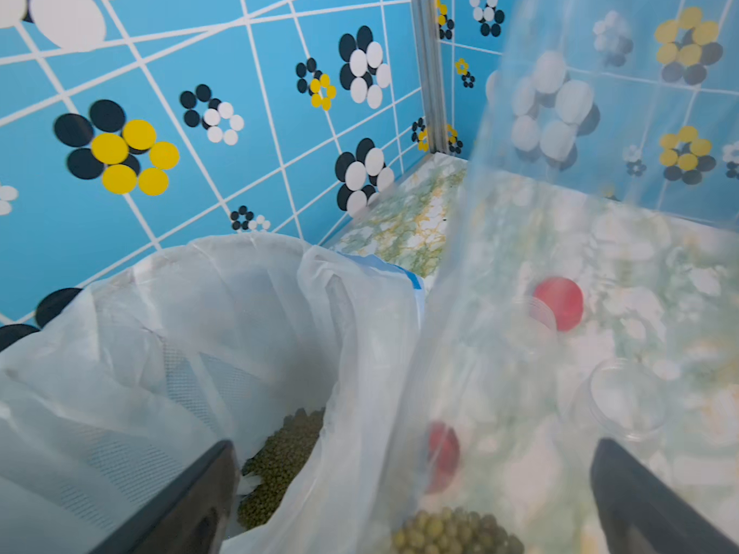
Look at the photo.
Comparing the spot at column 207, row 249 and the spot at column 508, row 47, the smaller distance from the camera belongs to the spot at column 207, row 249.
The range from the camera to the spot at column 28, row 286 is 459 mm.
Relative to the camera, the spot at column 130, row 471 sits at a depth of 316 mm.
Going straight from the spot at column 207, row 249 to the spot at column 144, row 288 covers 56 mm.
The spot at column 348, row 445 sits 196 mm from the camera.
